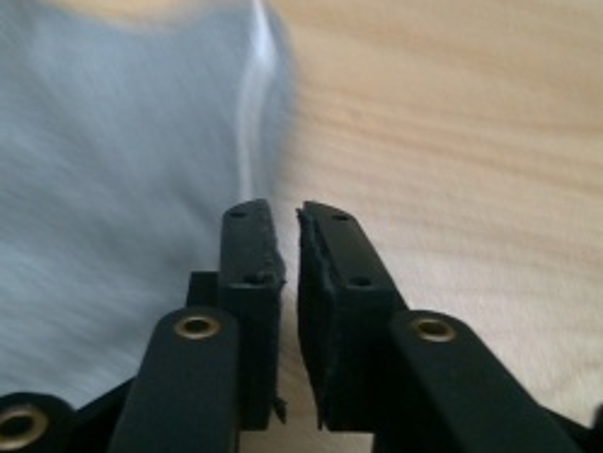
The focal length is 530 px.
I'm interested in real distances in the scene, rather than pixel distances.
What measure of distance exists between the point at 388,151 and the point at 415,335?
7.6 cm

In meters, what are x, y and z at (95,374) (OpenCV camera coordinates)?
(-0.037, 0.026, 0.090)

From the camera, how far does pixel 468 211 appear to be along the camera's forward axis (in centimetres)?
13.6

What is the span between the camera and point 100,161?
0.116 metres

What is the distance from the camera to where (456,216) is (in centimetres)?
13.5

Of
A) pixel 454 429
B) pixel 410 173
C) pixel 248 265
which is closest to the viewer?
pixel 454 429

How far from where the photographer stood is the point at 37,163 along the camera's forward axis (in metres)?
0.111

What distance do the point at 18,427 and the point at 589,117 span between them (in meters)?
0.157

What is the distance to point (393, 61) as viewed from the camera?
155 mm

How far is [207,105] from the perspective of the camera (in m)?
0.130

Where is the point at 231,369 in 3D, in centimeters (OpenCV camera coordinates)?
(-0.9, 1.7, 6.3)

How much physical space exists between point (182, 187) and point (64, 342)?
41 mm

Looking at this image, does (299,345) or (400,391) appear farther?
(299,345)

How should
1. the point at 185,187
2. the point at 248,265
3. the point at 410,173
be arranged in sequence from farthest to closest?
the point at 410,173
the point at 185,187
the point at 248,265

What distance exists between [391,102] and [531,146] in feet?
0.127

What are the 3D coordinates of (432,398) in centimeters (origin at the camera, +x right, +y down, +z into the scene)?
(1.5, 2.0, 6.2)

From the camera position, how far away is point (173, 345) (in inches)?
2.61

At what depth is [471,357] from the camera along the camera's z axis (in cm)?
6.9

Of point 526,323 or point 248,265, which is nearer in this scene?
point 248,265

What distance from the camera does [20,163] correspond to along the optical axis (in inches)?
4.35

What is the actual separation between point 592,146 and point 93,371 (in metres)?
0.137

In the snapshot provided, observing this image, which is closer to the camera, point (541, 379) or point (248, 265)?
point (248, 265)

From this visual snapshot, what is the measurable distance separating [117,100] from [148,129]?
0.014 m
